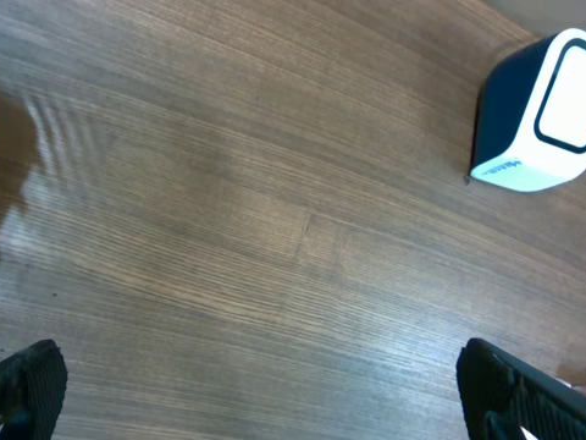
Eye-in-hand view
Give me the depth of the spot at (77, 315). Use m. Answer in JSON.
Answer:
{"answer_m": 0.26}
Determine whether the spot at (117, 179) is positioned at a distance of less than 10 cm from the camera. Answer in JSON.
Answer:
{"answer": false}
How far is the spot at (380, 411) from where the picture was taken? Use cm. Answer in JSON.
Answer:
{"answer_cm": 34}
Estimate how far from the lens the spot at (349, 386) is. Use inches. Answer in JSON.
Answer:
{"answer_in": 13}
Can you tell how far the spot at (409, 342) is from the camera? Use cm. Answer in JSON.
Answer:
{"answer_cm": 36}
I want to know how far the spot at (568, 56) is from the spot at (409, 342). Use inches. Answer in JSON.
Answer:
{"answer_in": 11}
